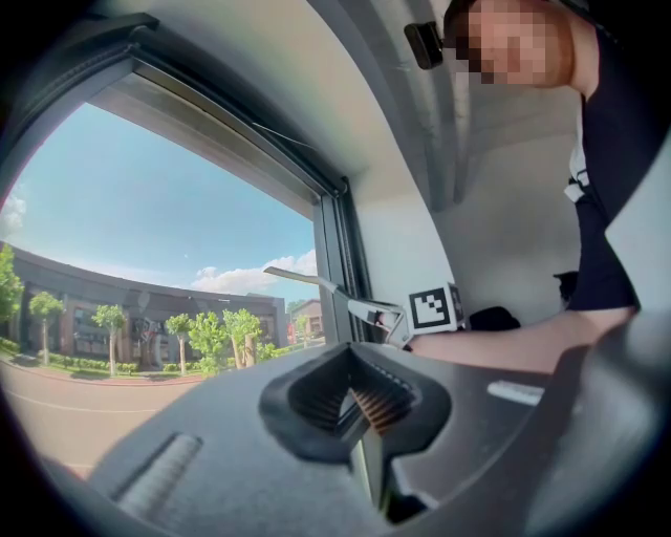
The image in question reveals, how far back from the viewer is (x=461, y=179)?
0.954m

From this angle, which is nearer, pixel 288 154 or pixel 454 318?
pixel 454 318

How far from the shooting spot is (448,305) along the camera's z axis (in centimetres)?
19.1

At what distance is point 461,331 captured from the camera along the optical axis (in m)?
0.191

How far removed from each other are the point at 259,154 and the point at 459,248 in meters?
1.465

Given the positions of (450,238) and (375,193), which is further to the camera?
(450,238)

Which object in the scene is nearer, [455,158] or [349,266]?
[349,266]

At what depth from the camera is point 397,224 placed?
0.505 meters

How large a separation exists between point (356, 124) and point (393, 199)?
294 mm

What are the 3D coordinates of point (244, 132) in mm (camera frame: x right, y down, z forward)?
(-262, -357, 308)

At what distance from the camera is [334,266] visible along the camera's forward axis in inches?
20.94

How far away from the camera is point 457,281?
1125 mm

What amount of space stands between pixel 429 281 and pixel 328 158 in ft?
1.890

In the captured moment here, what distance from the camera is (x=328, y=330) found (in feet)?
1.647

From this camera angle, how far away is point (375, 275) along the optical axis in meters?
0.516

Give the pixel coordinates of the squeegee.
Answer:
(304, 280)

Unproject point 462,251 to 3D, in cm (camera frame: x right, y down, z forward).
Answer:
(99.7, -12.9, 114.3)

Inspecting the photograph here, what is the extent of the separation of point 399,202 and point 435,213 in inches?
41.57
